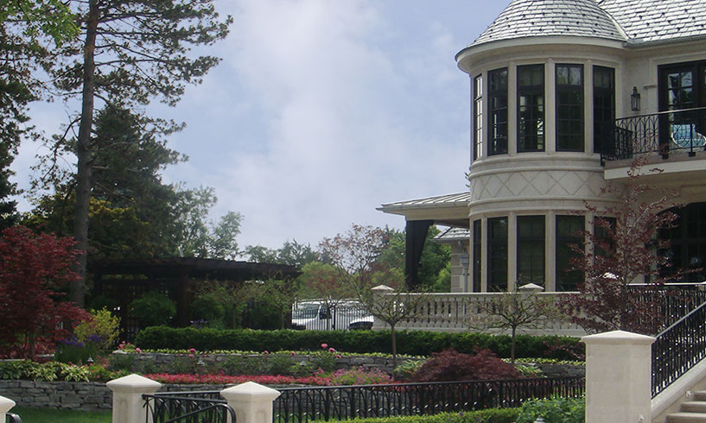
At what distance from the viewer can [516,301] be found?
68.0ft

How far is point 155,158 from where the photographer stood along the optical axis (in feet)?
129

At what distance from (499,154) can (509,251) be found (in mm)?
2390

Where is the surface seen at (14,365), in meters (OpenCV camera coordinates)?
(-7.34, 3.35, 21.66)

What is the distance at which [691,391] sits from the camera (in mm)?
14911

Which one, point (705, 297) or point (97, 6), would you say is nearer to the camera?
point (705, 297)

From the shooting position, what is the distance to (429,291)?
27078 millimetres

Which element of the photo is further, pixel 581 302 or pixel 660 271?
pixel 660 271

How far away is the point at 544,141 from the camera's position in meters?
24.0

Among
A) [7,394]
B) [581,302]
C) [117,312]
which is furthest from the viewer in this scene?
[117,312]

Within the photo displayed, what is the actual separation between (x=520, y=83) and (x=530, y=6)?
2.08 meters

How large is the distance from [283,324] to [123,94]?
11.6 m

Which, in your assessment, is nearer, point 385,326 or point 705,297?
point 705,297

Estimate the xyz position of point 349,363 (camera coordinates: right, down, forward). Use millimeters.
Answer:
(-80, 3457, 23037)

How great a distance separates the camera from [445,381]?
16.3 meters

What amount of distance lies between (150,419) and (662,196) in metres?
15.9

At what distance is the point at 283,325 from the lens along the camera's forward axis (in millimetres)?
29331

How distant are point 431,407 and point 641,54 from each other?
1309 cm

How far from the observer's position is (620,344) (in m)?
13.1

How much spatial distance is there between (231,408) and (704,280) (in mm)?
16533

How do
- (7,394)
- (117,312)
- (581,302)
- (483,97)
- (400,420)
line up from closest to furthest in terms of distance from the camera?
1. (400,420)
2. (581,302)
3. (7,394)
4. (483,97)
5. (117,312)

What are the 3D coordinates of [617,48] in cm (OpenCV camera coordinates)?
(620, -383, 2440)

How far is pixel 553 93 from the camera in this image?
23915mm
